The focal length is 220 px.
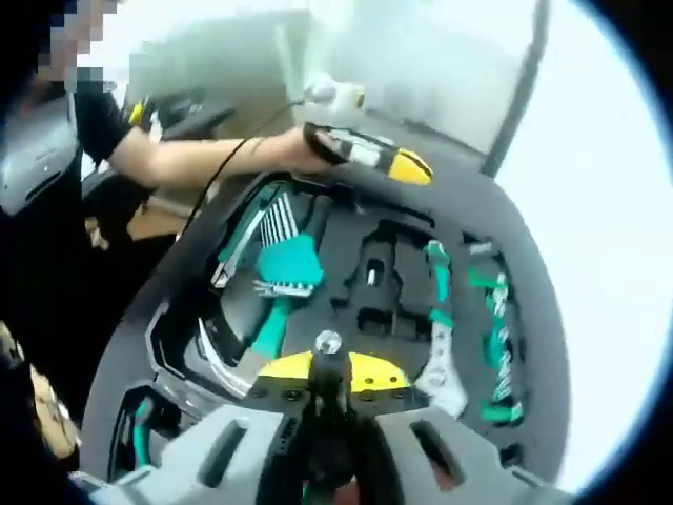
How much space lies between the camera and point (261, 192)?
0.25m

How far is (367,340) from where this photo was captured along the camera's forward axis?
16.2 cm

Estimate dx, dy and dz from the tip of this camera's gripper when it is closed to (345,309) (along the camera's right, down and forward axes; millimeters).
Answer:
(-3, -7, 50)

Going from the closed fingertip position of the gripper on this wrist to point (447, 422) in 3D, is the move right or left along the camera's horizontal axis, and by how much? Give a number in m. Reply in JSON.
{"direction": "right", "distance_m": 0.024}

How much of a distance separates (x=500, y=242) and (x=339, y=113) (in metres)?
0.34

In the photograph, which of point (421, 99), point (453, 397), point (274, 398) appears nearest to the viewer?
point (274, 398)

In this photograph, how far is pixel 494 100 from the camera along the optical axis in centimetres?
47.6

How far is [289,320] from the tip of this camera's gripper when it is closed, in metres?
0.06

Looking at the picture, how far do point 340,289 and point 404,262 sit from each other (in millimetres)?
78

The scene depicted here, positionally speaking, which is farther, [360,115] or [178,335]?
[360,115]

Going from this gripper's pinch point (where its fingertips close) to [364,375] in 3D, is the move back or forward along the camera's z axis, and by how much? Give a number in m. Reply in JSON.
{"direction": "back", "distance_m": 0.043}

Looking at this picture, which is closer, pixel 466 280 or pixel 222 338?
pixel 222 338

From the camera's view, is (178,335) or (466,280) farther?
(466,280)

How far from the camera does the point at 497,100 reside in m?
0.47

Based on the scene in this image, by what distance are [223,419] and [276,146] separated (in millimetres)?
332

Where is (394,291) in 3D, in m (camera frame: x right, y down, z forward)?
(0.056, 0.038, 0.200)

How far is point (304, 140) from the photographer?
286 mm

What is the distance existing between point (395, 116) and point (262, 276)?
2.371ft

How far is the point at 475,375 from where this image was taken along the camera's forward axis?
151 mm

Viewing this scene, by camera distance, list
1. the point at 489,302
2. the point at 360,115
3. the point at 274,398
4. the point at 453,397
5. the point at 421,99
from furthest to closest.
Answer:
1. the point at 421,99
2. the point at 360,115
3. the point at 489,302
4. the point at 453,397
5. the point at 274,398

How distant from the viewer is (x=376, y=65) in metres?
0.52

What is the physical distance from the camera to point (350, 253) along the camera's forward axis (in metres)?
0.21

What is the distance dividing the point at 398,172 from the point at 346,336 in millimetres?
191

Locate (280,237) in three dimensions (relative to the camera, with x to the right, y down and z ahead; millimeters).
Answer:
(-51, -13, 202)

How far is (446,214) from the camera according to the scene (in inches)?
12.60

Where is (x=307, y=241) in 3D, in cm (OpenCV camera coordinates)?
(-2.4, -0.9, 19.8)

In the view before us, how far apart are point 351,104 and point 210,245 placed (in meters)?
0.23
